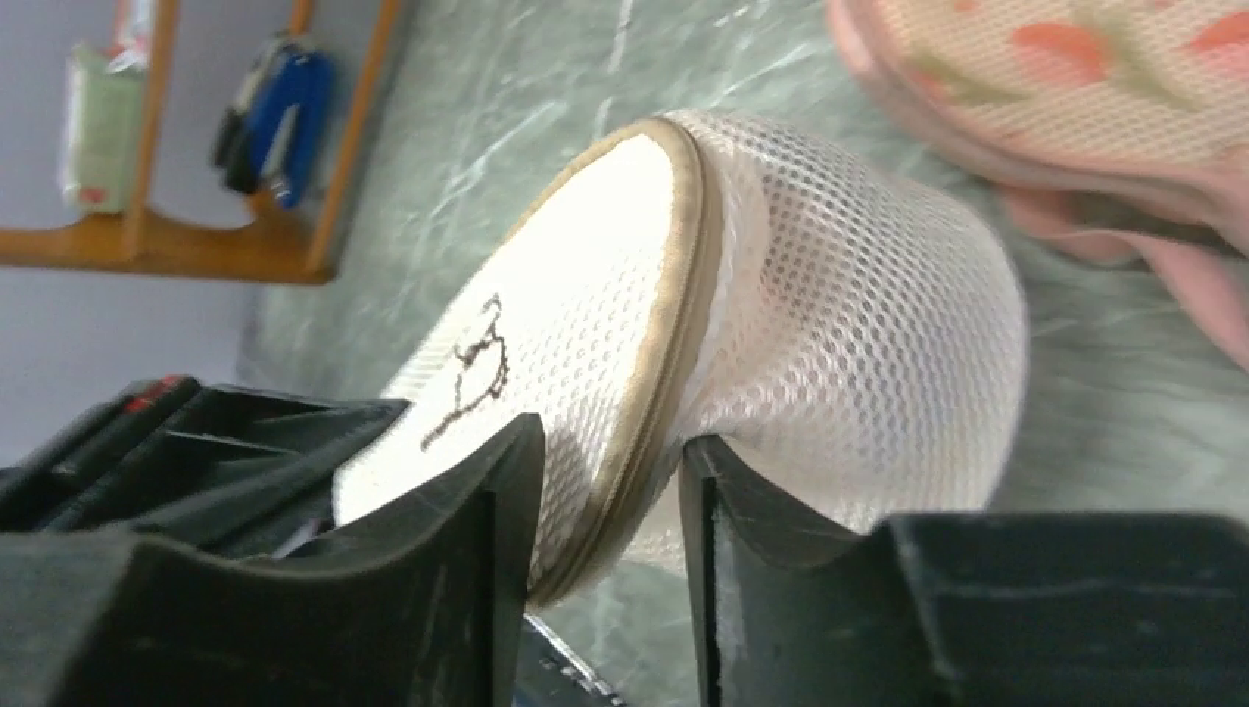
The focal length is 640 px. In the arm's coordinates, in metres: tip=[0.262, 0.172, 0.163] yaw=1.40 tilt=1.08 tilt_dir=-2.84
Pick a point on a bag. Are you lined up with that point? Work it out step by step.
Bag: pixel (871, 310)
Spot straight below the gripper: (611, 430)
Offset right in the picture: about 0.046 m
Offset up in the picture: about 0.028 m
Picture right, in the arm's axes = (cos(yaw), sin(yaw)) = (cos(1.40), sin(1.40)) = (0.170, 0.985)
Picture up, in the arm's axes = (-sin(yaw), cos(yaw)) = (-0.985, 0.170)
Move = offset right * picture right + offset up * picture up = 0.046 * (0.170, 0.985) + 0.028 * (-0.985, 0.170) = (-0.020, 0.050) m
Goal = tip + move = (0.262, 0.172) + (-0.020, 0.050) = (0.242, 0.222) m
Distance to move = sqrt((-0.020)^2 + 0.050^2) = 0.054 m
Lined up (within 0.02 m)? 0.054 >= 0.02, so no
